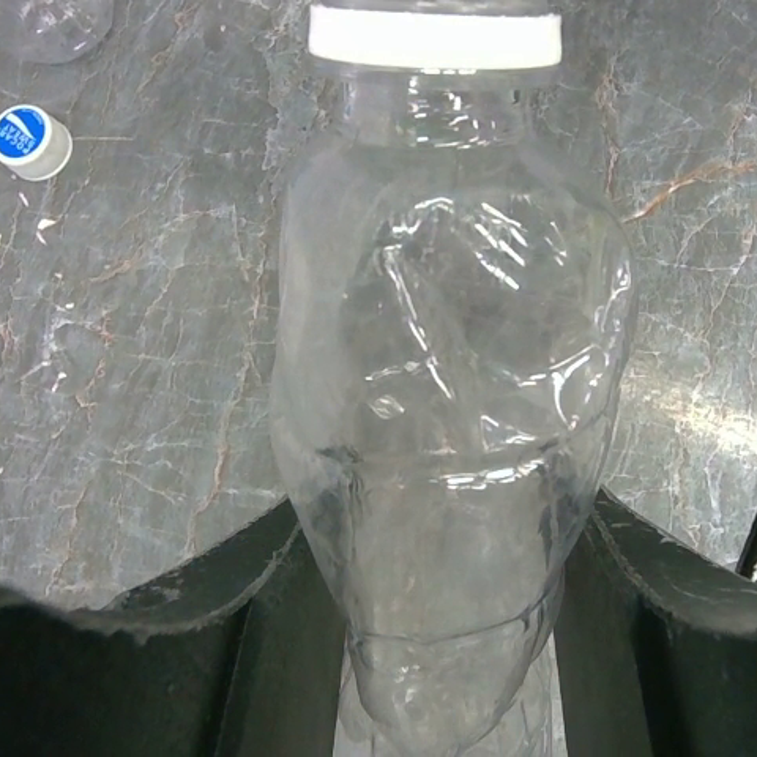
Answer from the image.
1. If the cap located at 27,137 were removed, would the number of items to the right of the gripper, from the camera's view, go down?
no
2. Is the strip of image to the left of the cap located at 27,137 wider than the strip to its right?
no
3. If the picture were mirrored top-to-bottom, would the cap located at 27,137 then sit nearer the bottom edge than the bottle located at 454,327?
yes
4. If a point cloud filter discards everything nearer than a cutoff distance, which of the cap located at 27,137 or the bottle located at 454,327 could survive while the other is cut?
the cap
